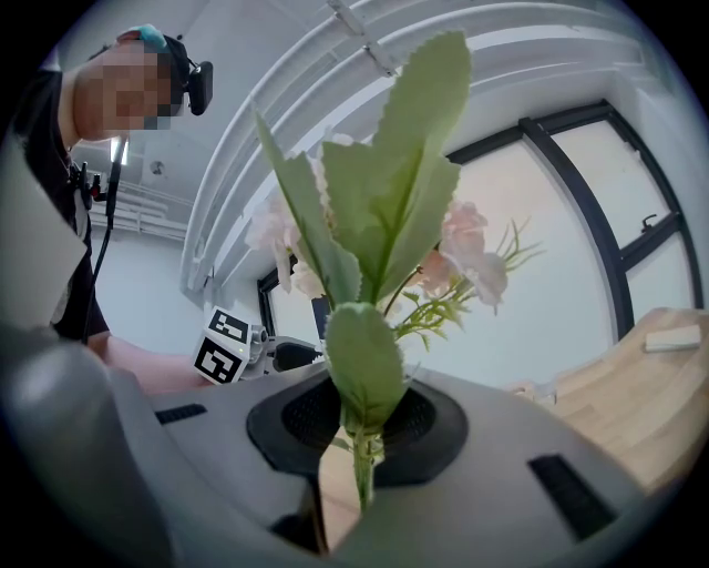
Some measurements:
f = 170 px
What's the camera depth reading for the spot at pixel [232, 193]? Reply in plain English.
Roughly 0.861 m from the viewpoint.
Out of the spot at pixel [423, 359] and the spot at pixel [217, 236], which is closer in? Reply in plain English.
Should be the spot at pixel [423, 359].
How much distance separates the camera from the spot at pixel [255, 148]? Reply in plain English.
Estimated at 0.685 m.
